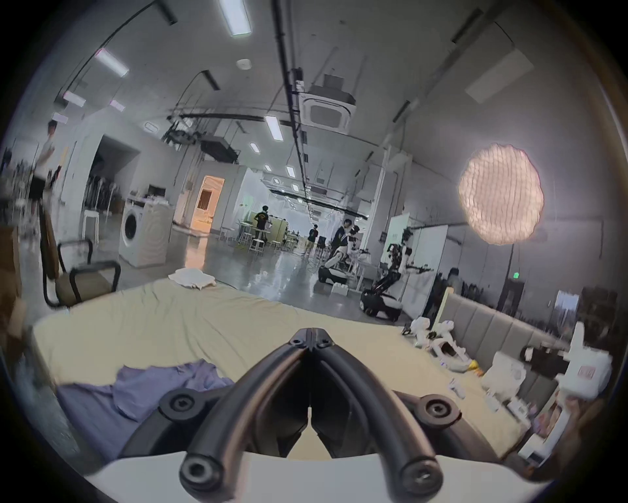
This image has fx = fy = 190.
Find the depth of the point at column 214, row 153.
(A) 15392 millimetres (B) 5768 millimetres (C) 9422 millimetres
(B) 5768 millimetres

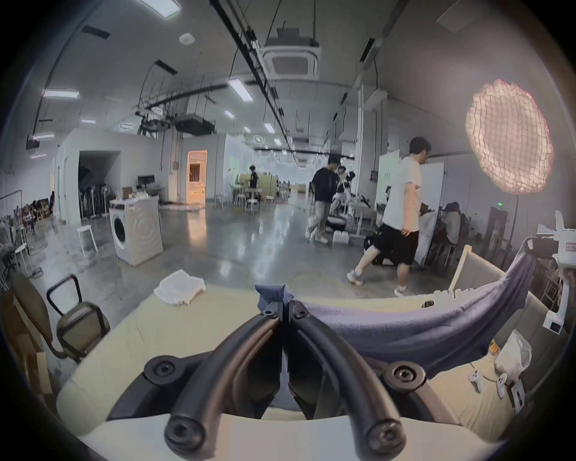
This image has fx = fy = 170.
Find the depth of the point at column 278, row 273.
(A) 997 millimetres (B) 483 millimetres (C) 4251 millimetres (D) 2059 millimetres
(D) 2059 millimetres

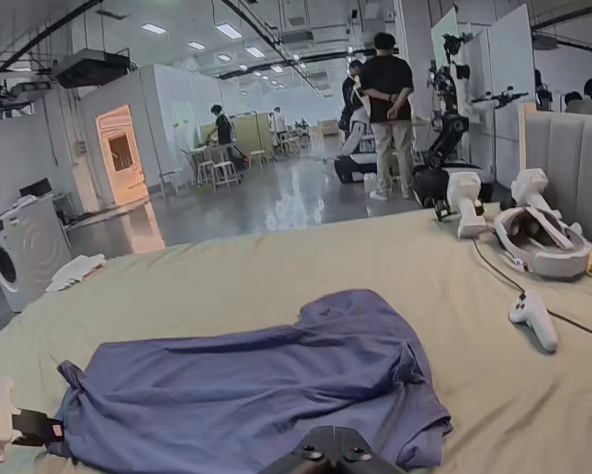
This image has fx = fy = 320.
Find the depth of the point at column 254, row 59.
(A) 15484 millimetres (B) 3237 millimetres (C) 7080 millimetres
(C) 7080 millimetres

